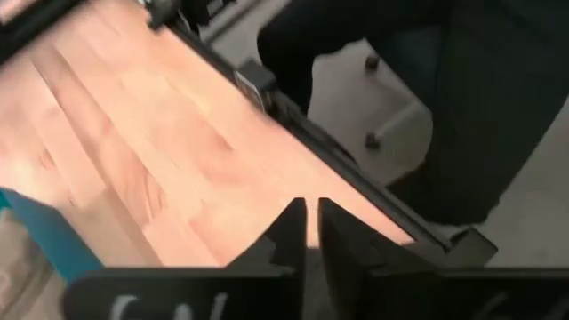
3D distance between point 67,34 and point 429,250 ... 24.4 in.
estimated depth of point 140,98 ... 15.4 in.
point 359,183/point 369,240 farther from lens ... Point 359,183.
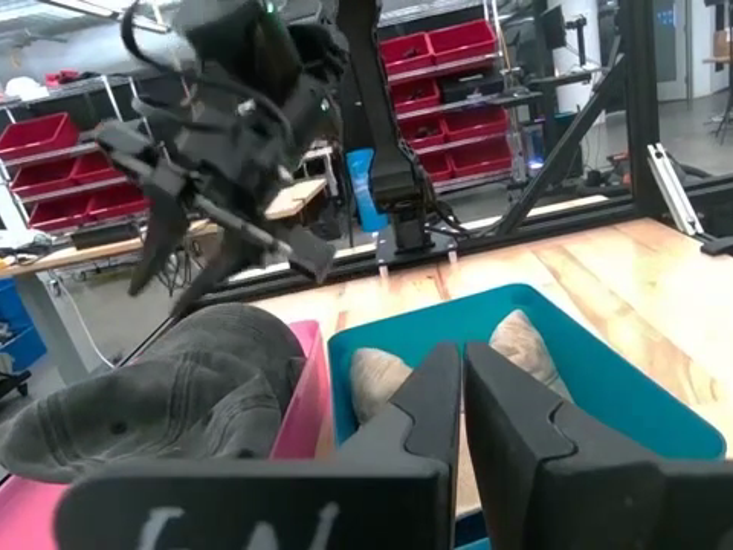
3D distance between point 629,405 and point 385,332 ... 7.7 in.
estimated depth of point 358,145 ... 26.8 in.
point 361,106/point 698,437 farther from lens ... Point 361,106.
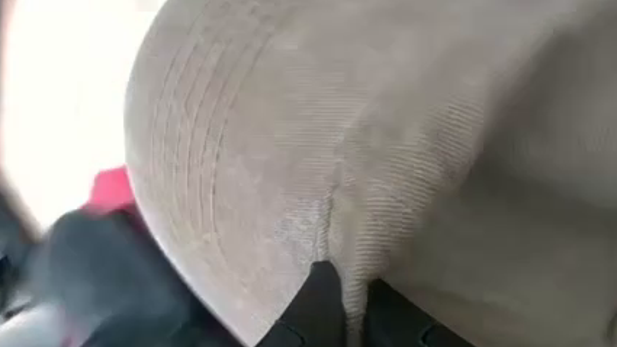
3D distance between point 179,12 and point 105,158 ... 11.0 in.
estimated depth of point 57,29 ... 15.2 in.
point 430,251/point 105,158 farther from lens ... Point 105,158.
